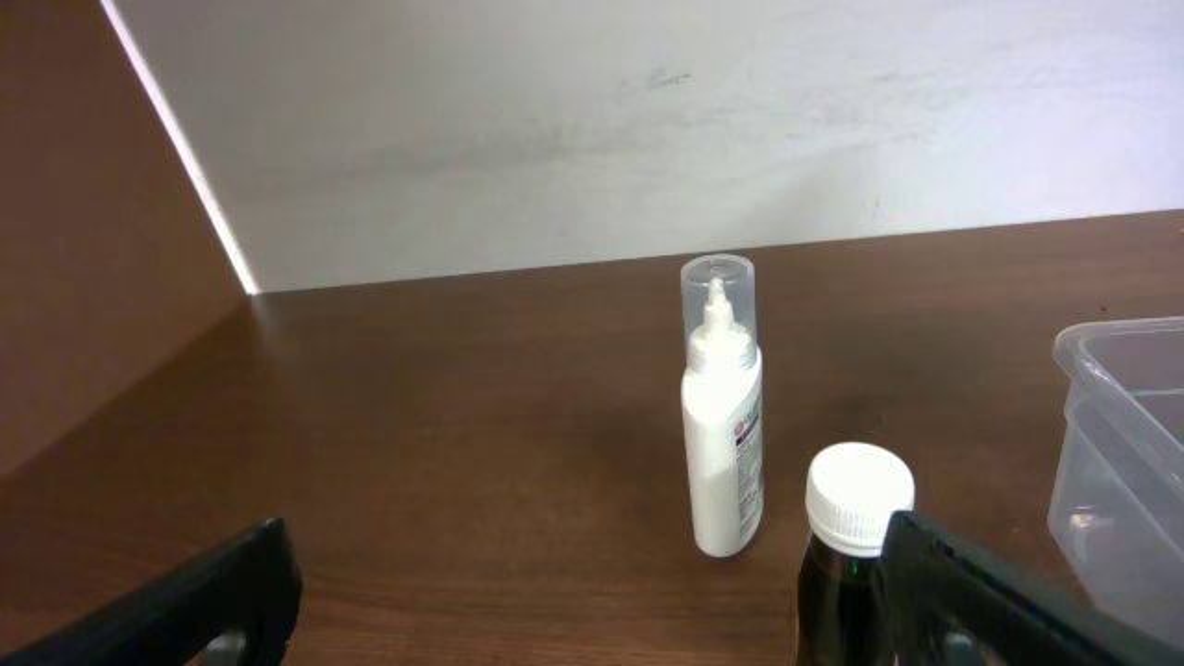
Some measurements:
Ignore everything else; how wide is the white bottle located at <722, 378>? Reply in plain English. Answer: Side to side, the width of the white bottle located at <722, 378> is about 1.3 inches.
